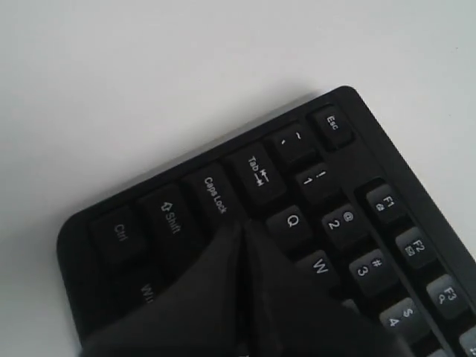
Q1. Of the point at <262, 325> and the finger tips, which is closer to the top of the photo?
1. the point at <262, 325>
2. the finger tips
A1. 2

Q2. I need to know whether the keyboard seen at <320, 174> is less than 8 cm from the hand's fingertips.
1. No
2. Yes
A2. 2

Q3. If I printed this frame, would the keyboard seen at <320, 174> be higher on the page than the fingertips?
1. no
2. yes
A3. 2

